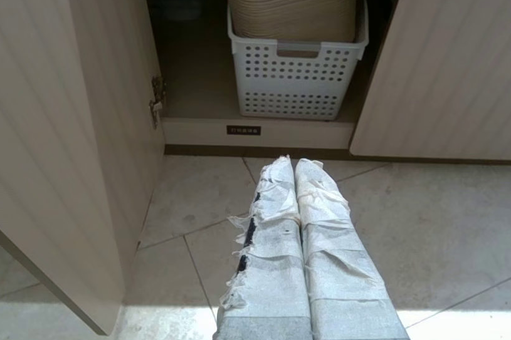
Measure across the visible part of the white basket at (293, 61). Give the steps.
True size ≈ 24.8 cm
Edges: (235, 70), (363, 51)
Apparent size = √((363 − 235)² + (70 − 51)²) = 129 px
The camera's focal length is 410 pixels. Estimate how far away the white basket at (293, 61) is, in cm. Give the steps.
Depth = focal length × true size / apparent size = 410 × 24.8 / 129 = 78.8 cm
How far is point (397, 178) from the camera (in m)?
0.94
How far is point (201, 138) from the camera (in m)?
0.89
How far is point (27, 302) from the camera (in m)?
0.74
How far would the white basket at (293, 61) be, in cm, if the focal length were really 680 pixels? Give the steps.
Depth = focal length × true size / apparent size = 680 × 24.8 / 129 = 130.7 cm
